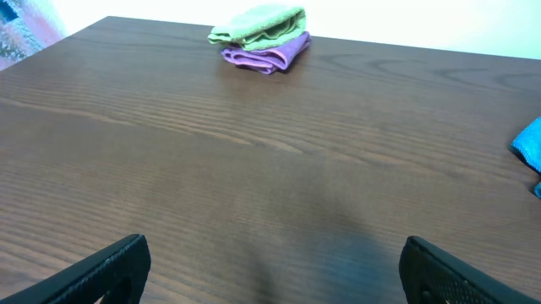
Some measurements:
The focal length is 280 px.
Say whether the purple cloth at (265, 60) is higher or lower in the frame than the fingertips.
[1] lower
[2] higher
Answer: [2] higher
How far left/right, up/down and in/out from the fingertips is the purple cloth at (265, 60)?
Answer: 11 mm left, then 12 mm up, then 389 mm forward
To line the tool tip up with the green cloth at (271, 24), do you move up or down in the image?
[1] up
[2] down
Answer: [1] up
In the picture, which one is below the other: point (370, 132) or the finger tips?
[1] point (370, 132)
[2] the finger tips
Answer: [2] the finger tips
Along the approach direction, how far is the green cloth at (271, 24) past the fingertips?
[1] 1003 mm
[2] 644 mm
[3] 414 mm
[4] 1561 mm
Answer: [3] 414 mm
